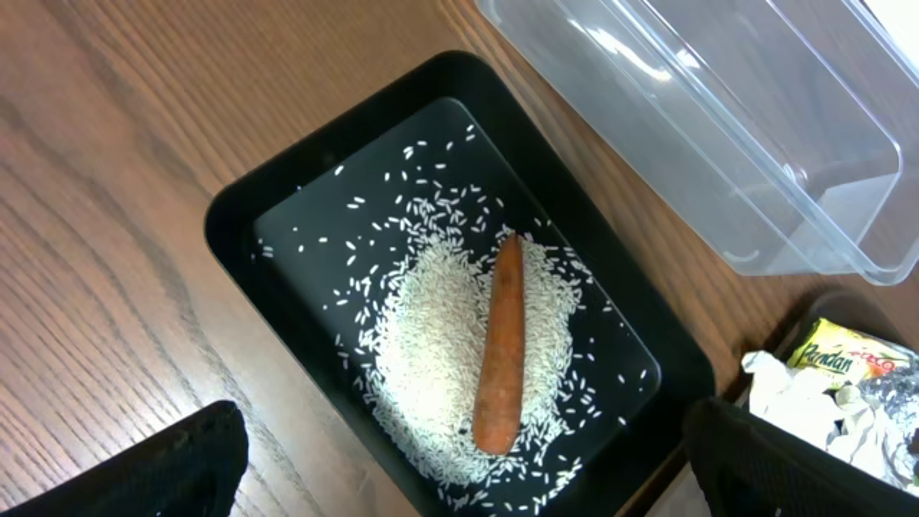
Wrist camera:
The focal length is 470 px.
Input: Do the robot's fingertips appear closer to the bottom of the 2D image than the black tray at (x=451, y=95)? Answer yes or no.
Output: yes
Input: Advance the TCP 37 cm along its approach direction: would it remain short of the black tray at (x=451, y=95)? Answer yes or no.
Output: no
